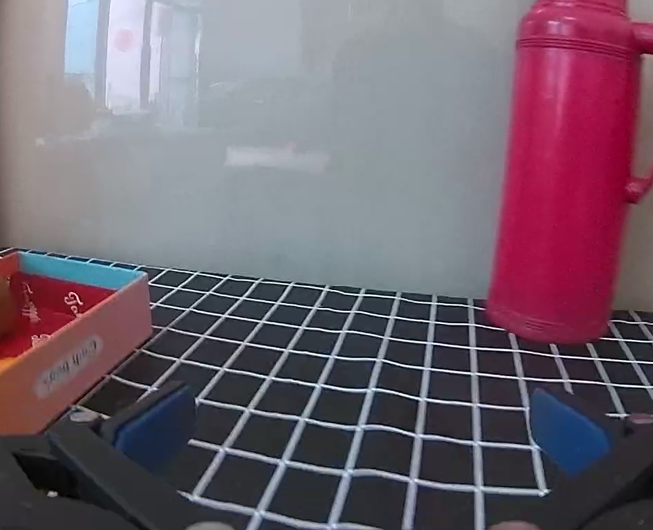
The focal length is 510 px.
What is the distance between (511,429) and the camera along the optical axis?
32.3 centimetres

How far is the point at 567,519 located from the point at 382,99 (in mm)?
531

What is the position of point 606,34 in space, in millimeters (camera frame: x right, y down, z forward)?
(238, -201, 366)

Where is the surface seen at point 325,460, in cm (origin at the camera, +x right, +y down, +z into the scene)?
(-0.2, 11.8, 29.5)

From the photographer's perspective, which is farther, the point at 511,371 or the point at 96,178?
the point at 96,178

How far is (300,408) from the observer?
34.8 cm

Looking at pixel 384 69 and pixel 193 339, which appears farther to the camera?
pixel 384 69

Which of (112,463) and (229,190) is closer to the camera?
(112,463)

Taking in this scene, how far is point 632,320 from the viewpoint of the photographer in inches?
19.26

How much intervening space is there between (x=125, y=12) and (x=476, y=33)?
437 millimetres

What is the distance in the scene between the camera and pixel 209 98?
583 mm

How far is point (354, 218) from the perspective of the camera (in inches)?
23.00

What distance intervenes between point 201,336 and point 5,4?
625mm

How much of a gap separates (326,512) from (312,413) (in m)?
0.10

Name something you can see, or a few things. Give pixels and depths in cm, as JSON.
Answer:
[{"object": "box", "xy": [96, 343], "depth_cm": 35.2}]

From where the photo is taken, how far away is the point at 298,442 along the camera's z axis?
31.2 centimetres

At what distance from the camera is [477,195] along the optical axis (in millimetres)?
546

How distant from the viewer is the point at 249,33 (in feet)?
1.81
